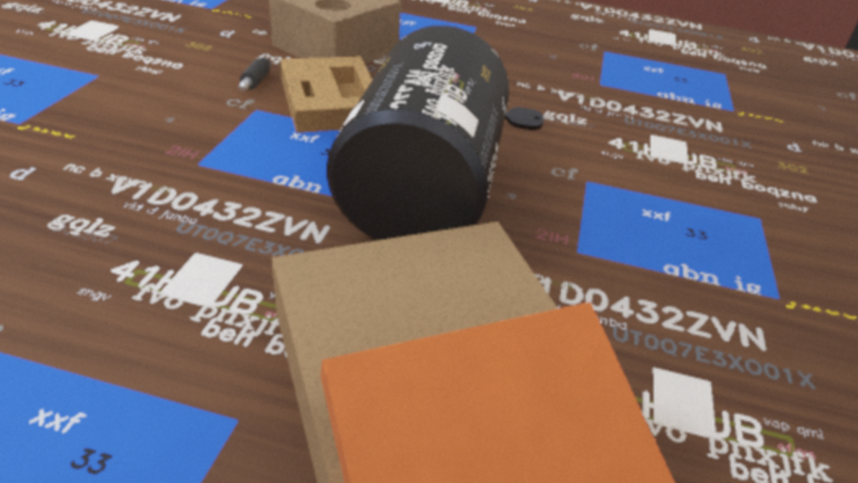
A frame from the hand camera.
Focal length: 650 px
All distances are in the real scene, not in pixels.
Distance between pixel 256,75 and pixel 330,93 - 5.8 cm
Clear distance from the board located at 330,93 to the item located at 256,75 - 0.9 cm
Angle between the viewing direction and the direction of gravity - 51 degrees
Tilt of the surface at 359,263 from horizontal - 0 degrees
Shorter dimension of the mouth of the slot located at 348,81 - 1.7 cm
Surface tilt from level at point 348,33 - 90 degrees
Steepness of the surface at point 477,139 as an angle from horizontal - 51 degrees
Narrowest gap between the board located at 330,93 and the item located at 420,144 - 1.1 cm
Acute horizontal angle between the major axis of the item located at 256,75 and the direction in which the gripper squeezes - 81 degrees
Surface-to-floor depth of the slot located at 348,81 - 1.2 cm
